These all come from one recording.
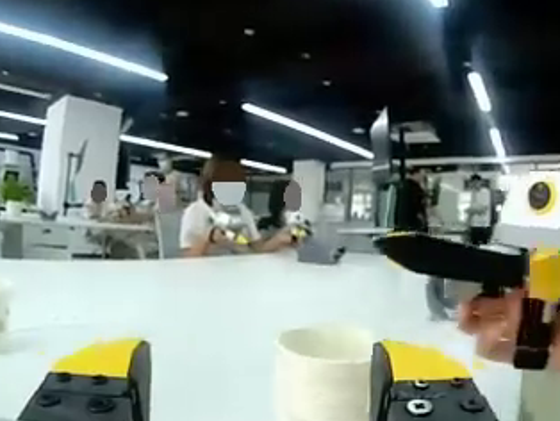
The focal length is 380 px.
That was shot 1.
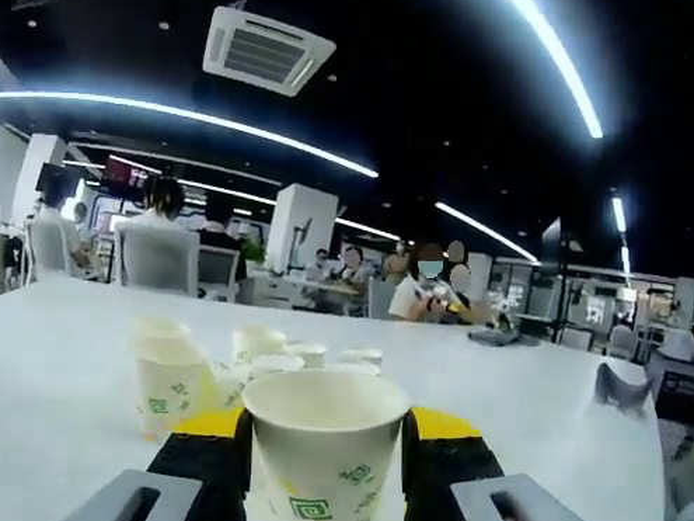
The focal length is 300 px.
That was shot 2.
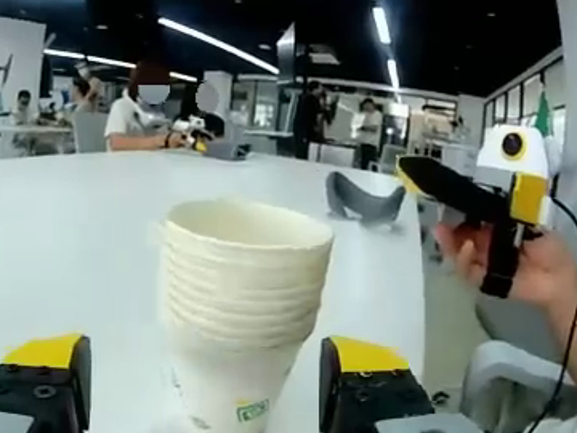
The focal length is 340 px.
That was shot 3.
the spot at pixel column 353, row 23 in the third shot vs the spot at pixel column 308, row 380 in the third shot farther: The spot at pixel column 353, row 23 in the third shot.
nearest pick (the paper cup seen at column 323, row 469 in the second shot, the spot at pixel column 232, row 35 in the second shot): The paper cup seen at column 323, row 469 in the second shot.
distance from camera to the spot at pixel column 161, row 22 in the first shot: 3.25 m.
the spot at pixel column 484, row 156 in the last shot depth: 0.29 m.
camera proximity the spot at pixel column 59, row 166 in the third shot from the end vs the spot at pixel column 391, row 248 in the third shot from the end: The spot at pixel column 391, row 248 in the third shot from the end.
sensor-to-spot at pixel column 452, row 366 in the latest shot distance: 1.33 m.
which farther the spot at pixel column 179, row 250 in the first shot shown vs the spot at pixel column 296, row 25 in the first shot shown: The spot at pixel column 296, row 25 in the first shot shown.
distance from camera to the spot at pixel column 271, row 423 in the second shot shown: 0.09 m.
